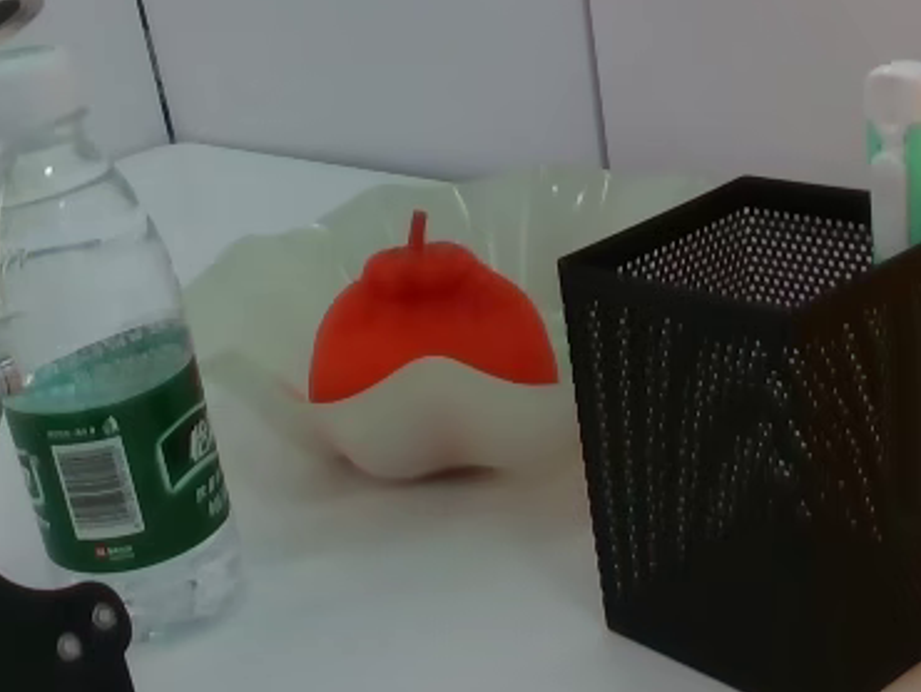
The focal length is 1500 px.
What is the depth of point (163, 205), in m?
0.918
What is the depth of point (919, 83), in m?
0.351
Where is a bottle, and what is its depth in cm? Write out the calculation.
Pixel: (73, 280)
Edge pixels: (15, 51), (160, 631)
Size in pixels = √((160 − 15)² + (631 − 51)²) = 598 px
Actual size ≈ 17.5 cm
Distance = focal length × actual size / size in pixels = 1500 × 17.5 / 598 = 43.9 cm
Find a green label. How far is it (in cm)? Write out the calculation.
Pixel: (123, 479)
Edge pixels: (31, 500), (214, 452)
Size in pixels = √((214 − 31)² + (500 − 452)²) = 189 px
Actual size ≈ 5.6 cm
Distance = focal length × actual size / size in pixels = 1500 × 5.6 / 189 = 44.4 cm
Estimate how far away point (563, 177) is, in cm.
62.8
